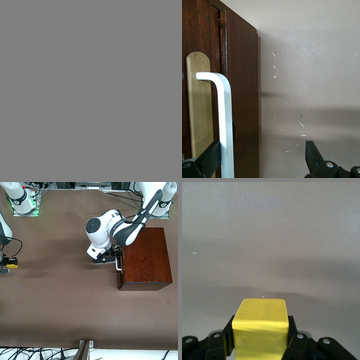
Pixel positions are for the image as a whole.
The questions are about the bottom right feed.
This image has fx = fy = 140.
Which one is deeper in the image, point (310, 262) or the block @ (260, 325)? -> Point (310, 262).
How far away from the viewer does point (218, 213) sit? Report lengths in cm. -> Approx. 19.8 centimetres.
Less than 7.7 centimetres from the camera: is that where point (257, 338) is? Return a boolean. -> False
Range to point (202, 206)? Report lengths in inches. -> Approx. 7.8 inches.
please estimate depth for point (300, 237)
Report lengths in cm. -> Approx. 20.1 centimetres.
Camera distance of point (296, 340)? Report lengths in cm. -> Approx. 10.8 centimetres.
